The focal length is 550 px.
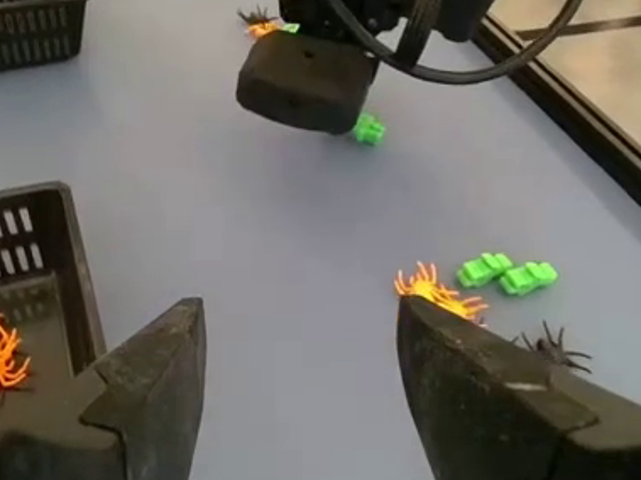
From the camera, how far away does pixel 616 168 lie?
1.342 feet

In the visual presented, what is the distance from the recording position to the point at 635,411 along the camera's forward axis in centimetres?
6.9

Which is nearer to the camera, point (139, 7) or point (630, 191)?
point (630, 191)

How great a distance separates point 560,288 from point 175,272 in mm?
220

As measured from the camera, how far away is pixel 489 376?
77mm

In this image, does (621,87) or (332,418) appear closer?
(332,418)

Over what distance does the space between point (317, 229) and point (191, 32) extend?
0.215 metres

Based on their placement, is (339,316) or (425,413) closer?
(425,413)

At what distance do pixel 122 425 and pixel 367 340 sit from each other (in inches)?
9.22

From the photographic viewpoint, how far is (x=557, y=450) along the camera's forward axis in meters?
0.064

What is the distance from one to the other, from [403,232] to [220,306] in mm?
123

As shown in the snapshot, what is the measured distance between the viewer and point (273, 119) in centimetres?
28.7

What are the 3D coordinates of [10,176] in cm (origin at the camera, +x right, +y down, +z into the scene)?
(-18.3, -3.8, 30.2)

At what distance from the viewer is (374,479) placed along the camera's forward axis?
0.796 feet

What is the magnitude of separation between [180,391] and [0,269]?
21.6 cm

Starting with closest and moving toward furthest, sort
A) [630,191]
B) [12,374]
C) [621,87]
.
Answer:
1. [12,374]
2. [630,191]
3. [621,87]

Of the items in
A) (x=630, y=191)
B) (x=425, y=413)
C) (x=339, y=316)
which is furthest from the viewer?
(x=630, y=191)

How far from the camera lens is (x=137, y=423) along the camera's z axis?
0.060m

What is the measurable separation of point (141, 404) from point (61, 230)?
0.666 feet

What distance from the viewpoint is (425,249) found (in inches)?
13.12

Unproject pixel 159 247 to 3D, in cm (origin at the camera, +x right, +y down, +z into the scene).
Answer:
(-8.9, 0.4, 29.4)

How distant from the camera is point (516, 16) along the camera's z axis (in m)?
2.499

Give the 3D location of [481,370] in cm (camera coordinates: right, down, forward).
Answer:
(2.2, 1.8, 7.9)
